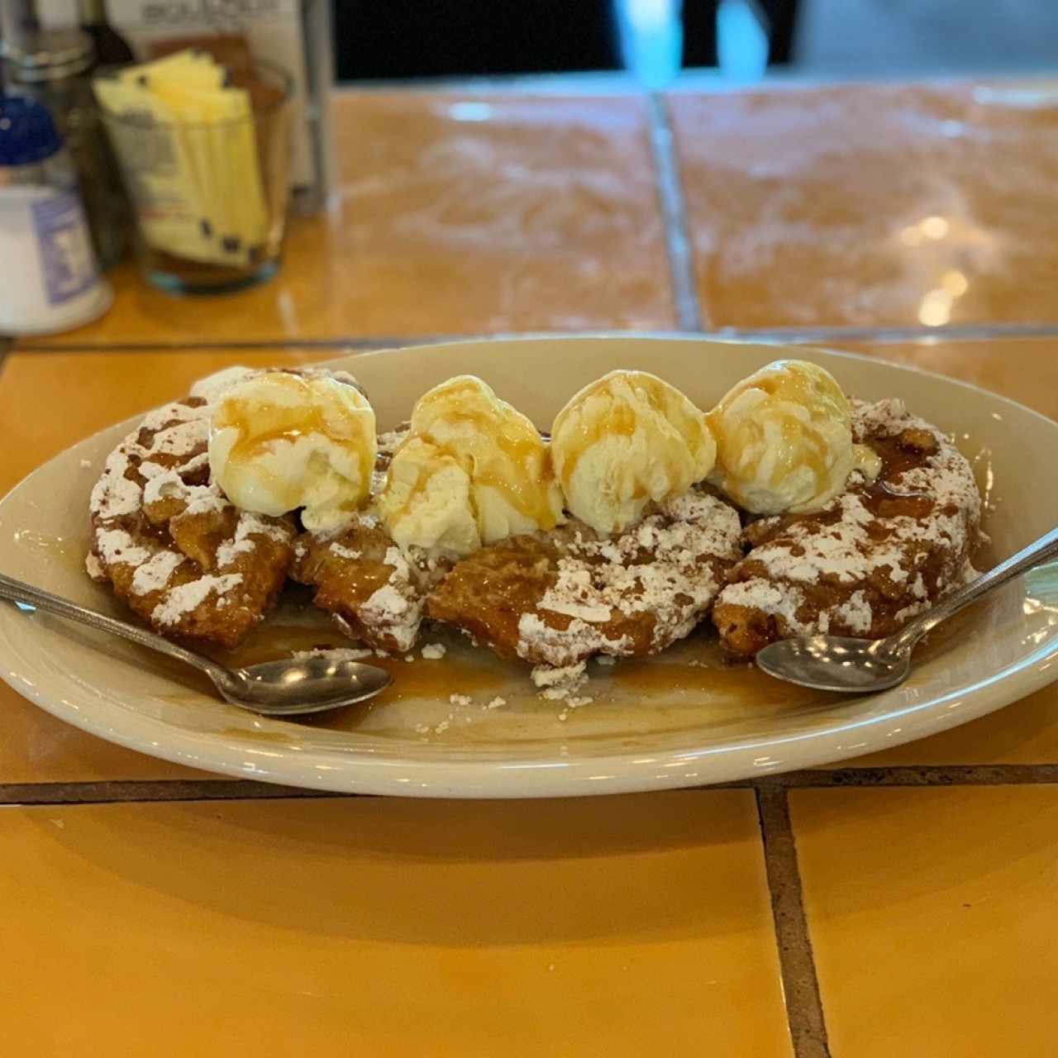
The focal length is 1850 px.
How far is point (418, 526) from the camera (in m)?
0.60
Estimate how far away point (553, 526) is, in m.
0.61
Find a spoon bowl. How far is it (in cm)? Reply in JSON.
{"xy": [301, 686], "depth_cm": 57.7}
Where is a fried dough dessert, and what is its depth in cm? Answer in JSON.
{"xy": [593, 585], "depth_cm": 59.5}
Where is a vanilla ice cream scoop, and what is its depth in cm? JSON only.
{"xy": [469, 472], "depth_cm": 59.7}
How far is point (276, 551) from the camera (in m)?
0.60
